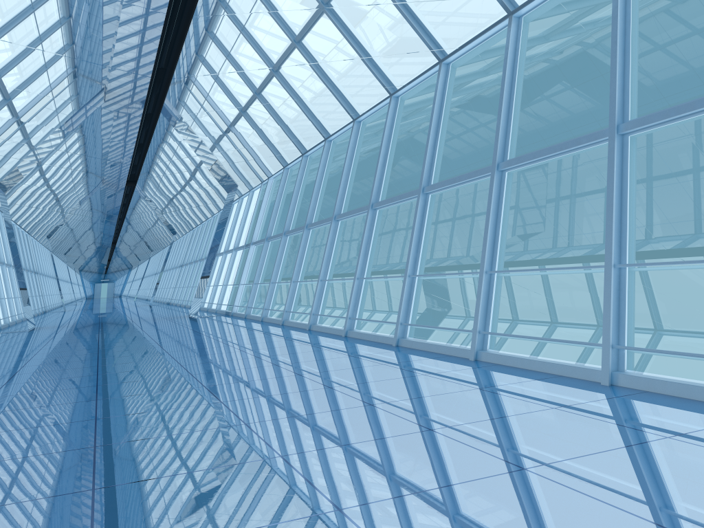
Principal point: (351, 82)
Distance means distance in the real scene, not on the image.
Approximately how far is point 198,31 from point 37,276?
113ft

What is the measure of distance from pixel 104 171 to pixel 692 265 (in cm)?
4859

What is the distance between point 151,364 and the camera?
7.88 meters

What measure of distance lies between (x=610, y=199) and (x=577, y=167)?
44.4m

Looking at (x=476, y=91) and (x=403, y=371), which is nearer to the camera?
(x=403, y=371)

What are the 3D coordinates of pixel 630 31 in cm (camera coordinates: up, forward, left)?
(55, 624, -298)

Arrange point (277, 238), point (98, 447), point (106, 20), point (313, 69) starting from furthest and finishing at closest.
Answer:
1. point (277, 238)
2. point (313, 69)
3. point (106, 20)
4. point (98, 447)

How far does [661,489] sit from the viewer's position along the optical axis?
2599 millimetres

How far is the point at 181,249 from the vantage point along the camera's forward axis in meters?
37.1

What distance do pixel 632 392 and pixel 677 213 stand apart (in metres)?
50.8

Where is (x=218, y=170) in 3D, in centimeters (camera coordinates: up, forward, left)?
(-243, 1614, 369)

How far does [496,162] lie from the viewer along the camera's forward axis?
7522 mm

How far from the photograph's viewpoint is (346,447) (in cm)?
353

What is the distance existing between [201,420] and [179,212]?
70.5 feet

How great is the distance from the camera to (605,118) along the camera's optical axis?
49.4 metres

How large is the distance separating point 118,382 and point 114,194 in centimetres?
1119

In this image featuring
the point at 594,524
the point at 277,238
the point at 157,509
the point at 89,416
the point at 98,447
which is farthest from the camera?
the point at 277,238

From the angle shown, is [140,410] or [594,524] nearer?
[594,524]

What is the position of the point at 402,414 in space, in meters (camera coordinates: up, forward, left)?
(-2.43, 4.27, -0.37)

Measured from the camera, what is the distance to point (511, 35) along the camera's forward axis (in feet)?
27.3

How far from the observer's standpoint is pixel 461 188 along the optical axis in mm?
39638

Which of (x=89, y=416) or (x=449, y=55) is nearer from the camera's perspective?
(x=89, y=416)

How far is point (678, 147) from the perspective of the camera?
4998cm
